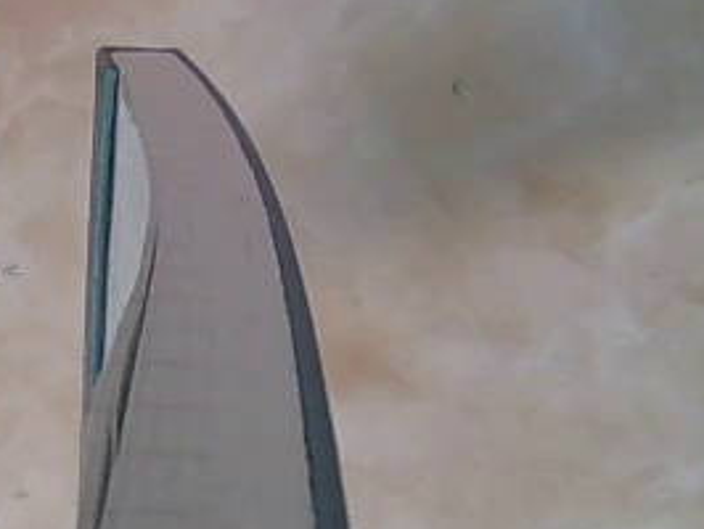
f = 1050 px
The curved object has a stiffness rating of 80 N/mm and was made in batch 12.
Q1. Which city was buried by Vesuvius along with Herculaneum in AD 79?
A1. Pompeii was buried by the eruption of Vesuvius in AD 79.

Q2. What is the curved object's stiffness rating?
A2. Its stiffness rating is 80 N/mm.

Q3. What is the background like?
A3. It is a mottled beige and grey background with a cloudy or marbled look.

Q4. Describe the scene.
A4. A tall, curved shape with a flat top rises from the bottom of the view, narrowing as it goes up. It has a broad pale face and darker edges. Behind it is a mottled, cloudy-looking background with little else in view.

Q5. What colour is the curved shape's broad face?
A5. Pinkish grey.

Q6. Could you estimate how far the surface at <517, 294> is from the camera in centimetres? Leave out the unit.
A6. 26.9

